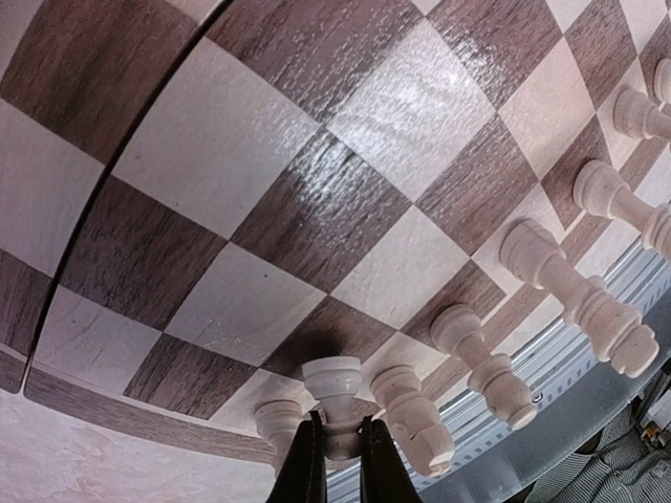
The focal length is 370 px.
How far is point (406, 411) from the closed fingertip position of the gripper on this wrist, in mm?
24

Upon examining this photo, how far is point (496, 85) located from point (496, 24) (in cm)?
1.5

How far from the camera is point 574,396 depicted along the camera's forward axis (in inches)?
11.54

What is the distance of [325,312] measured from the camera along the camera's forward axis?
0.10m

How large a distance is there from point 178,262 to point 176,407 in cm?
5.4

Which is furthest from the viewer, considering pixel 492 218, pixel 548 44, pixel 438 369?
pixel 438 369

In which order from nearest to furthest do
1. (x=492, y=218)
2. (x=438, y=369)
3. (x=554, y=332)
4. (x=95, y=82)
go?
1. (x=95, y=82)
2. (x=492, y=218)
3. (x=438, y=369)
4. (x=554, y=332)

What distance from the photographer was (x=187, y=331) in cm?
8.6

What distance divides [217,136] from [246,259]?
0.03 meters

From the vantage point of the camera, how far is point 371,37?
0.202 ft

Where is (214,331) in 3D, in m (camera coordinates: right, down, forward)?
(-0.031, 0.020, 0.088)

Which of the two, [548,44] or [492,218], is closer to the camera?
[548,44]

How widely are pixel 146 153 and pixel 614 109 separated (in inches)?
5.16

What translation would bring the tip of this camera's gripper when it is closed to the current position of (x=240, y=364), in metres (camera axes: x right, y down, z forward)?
(-0.028, -0.020, 0.003)

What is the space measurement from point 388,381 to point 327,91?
91 millimetres

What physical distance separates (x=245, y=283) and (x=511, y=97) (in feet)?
0.25

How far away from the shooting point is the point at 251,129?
0.07 metres

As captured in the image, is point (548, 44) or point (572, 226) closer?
point (548, 44)

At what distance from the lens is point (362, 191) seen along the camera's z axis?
0.08 m

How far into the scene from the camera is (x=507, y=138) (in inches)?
3.30

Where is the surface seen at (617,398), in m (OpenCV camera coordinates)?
(0.421, 0.220, 0.415)

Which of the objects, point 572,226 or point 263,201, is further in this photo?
point 572,226

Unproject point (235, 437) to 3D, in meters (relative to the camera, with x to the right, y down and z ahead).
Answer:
(-0.036, 0.066, 0.117)

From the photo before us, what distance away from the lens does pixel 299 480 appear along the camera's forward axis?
0.06 m

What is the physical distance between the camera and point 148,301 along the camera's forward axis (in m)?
0.08

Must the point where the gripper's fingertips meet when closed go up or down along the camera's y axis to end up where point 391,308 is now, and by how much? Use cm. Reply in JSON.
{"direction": "up", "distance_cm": 3.5}

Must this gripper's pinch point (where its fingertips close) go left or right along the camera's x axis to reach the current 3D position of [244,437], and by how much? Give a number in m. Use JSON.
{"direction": "left", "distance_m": 0.034}
